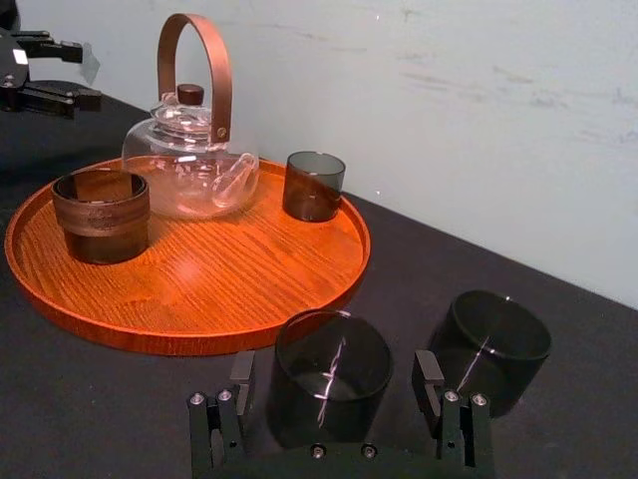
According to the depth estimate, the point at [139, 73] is 0.687 m from the camera.
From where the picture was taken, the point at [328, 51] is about 0.488 m away.
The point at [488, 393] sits 0.248 m from the camera.
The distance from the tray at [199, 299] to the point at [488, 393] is 0.219 m.
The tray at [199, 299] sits 0.312 m from the camera.
